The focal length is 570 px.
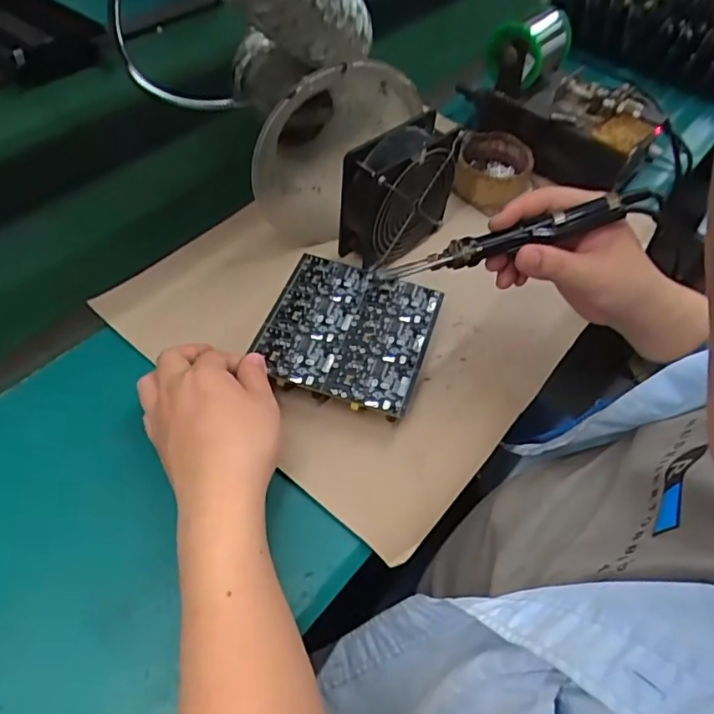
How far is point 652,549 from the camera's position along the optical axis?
25.1cm

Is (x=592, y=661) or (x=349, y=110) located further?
(x=349, y=110)

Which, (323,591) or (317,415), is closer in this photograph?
(323,591)

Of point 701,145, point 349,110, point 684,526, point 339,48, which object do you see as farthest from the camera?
point 701,145

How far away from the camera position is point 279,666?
1.030ft

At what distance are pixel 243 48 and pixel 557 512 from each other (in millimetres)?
532

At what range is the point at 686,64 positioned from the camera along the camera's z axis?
796mm

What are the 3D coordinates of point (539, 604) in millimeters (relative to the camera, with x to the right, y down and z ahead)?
(84, 113, 263)

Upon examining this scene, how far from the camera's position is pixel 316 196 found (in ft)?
1.911

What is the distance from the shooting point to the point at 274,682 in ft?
1.005

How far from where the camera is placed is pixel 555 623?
24.0 centimetres

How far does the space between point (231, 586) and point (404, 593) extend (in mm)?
210

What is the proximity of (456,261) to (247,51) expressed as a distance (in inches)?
13.53

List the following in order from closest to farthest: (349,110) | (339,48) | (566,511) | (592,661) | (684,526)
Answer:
(592,661), (684,526), (566,511), (339,48), (349,110)

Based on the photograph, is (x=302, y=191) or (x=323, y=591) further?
(x=302, y=191)

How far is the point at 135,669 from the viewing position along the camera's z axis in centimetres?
35.4

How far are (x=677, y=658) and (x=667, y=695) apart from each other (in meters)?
0.012

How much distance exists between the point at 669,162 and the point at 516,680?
0.675 metres

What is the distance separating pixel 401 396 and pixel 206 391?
0.152 m

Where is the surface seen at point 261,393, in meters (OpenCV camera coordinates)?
(-0.068, 0.026, 0.410)

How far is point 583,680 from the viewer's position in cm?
20.4

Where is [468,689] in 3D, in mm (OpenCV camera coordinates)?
(59, 174, 301)

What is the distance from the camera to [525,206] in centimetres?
41.5
